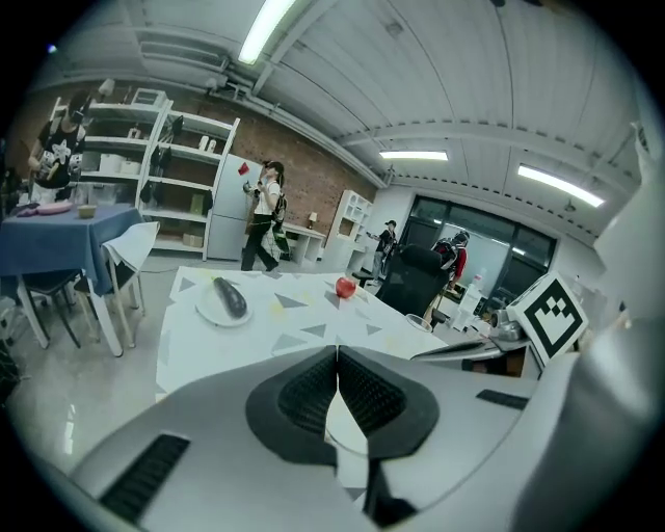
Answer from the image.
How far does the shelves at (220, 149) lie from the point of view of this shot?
Around 179.4 cm.
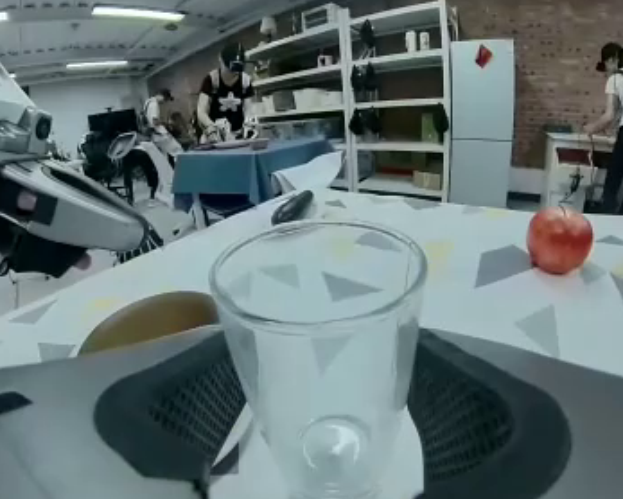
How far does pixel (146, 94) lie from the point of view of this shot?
Around 587.5 cm.
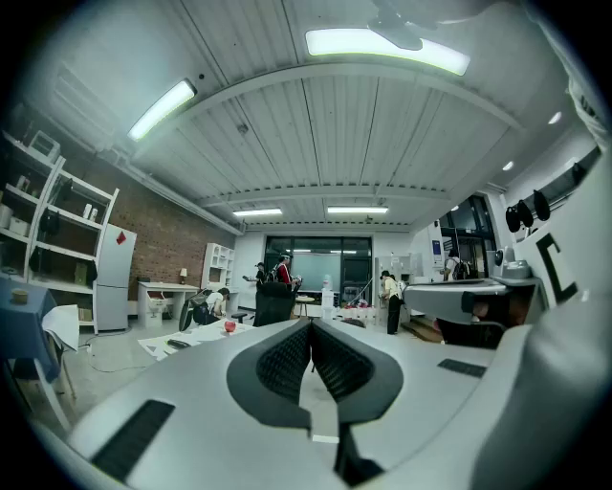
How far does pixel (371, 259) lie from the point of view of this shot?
Around 426.4 cm.
